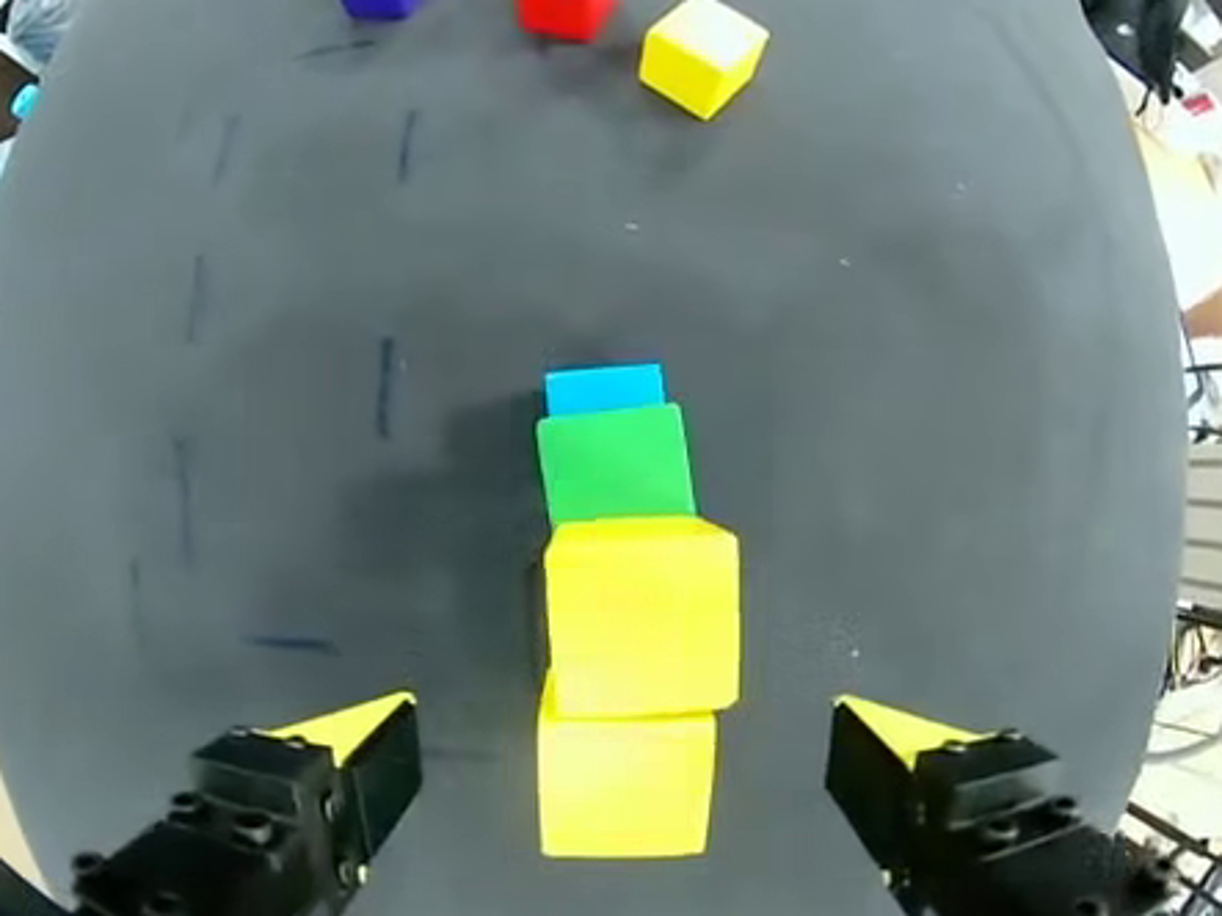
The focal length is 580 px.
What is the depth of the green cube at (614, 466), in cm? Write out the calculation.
True size ≈ 3.0 cm
Opposite edges: (544, 474), (689, 458)
Size in the image = √((689 - 544)² + (474 - 458)²) = 146 px
Distance = focal length · true size / size in the image = 580 · 3.0 / 146 = 11.9 cm
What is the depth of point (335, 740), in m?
0.083
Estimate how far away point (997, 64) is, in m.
0.185
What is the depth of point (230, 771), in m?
0.061
